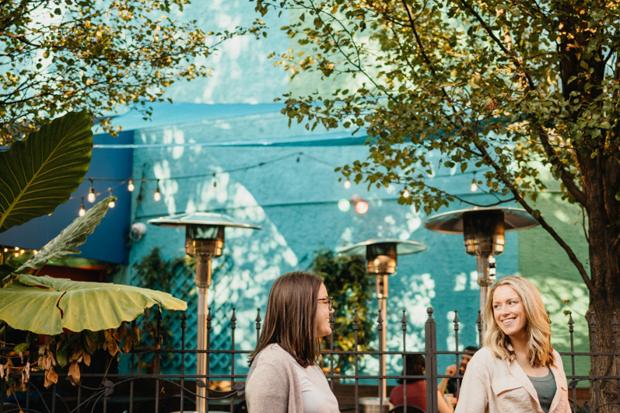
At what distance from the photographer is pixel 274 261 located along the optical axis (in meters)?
10.6

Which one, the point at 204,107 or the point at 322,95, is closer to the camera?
the point at 204,107

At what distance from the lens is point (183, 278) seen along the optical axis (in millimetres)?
11013

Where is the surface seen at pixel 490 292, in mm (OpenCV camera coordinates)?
(681, 323, 2673)

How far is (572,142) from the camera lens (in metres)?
4.12

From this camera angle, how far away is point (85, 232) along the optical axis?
159 inches

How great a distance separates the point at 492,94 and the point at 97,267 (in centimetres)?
826

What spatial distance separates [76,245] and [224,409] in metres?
4.28

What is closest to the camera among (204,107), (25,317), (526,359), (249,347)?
(526,359)

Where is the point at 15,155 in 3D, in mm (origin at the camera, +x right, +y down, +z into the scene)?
(-1462, -248, 3731)

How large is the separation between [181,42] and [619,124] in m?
5.55

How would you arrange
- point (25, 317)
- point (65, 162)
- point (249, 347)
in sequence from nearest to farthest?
point (25, 317), point (65, 162), point (249, 347)

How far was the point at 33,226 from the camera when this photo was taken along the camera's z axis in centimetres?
951

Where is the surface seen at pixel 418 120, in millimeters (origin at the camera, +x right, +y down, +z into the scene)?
(705, -556, 4689)

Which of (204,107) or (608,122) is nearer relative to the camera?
(608,122)

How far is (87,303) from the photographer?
3.25 meters

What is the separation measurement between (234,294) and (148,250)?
1.63 m

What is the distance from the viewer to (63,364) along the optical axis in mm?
3563

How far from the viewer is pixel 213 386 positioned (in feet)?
28.5

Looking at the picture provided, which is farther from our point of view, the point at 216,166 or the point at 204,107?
the point at 216,166

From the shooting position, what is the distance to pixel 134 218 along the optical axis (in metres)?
11.6

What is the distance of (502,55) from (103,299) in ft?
10.5

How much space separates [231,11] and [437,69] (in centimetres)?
750
